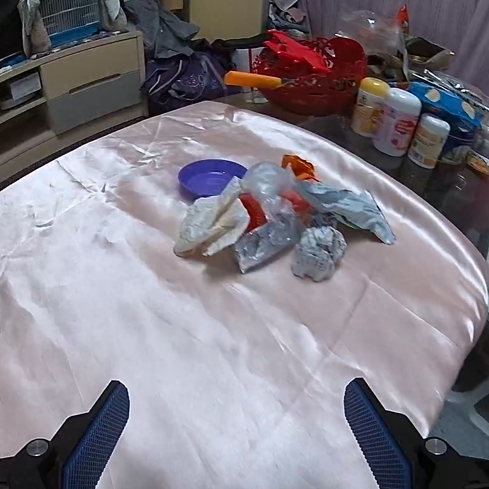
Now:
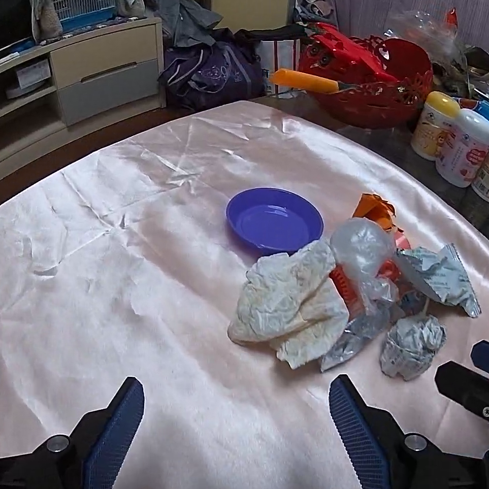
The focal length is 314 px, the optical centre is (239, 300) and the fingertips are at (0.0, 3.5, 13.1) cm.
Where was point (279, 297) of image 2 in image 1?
[204, 214]
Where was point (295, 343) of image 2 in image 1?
[214, 243]
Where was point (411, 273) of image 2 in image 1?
[307, 196]
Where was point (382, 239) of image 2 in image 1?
[278, 171]
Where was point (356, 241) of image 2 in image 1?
[257, 172]
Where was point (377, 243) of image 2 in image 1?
[272, 173]
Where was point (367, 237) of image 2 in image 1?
[267, 170]
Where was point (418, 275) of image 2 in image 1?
[315, 197]
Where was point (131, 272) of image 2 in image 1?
[108, 218]
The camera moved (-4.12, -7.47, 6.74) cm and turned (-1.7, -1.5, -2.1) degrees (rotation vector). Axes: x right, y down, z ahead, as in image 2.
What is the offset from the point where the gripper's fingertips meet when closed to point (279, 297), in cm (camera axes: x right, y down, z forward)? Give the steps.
Match in image 1: (204, 214)
Lens distortion: small
With the camera's turn undone = (204, 214) rotated by (1.7, 1.5, 2.1) degrees = (215, 203)
Disparity in y = 203 - 297 = -94 px
Pixels from centre = 203 - 300 = -97 px
Depth = (focal length · move down - pixels from centre · move ahead) / disparity = (314 · (-7.47) - (-97) · 6.74) / (-94) = (-2345.58 - (-653.78)) / (-94) = -1691.8 / (-94) = 18.0 cm
Right of the camera = (x - centre x) · depth / focal length = (279 - 239) · 18.0 / 314 = 2.3 cm
Down from the camera = (y - centre y) · depth / focal length = (297 - 300) · 18.0 / 314 = -0.2 cm
From the fingertips = (right, down, depth) - fingertips = (2.3, -0.2, 18.0) - (0.0, 3.5, 13.1) = (2.3, -3.7, 4.9) cm
If I closed now, would that point be between the fingertips? no
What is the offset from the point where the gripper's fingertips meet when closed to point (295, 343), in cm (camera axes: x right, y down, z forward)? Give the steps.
Match in image 1: (214, 243)
Lens distortion: small
With the camera's turn undone = (214, 243) rotated by (1.7, 1.5, 2.1) degrees = (224, 233)
Disparity in y = 233 - 343 = -110 px
Pixels from centre = 233 - 300 = -67 px
Depth = (focal length · move down - pixels from centre · move ahead) / disparity = (314 · (-7.47) - (-67) · 6.74) / (-110) = (-2345.58 - (-451.58)) / (-110) = -1894 / (-110) = 17.2 cm
Right of the camera = (x - centre x) · depth / focal length = (295 - 239) · 17.2 / 314 = 3.1 cm
Down from the camera = (y - centre y) · depth / focal length = (343 - 300) · 17.2 / 314 = 2.4 cm
From the fingertips = (right, down, depth) - fingertips = (3.1, 2.4, 17.2) - (0.0, 3.5, 13.1) = (3.1, -1.1, 4.1) cm
If I closed now, would that point be between the fingertips? no
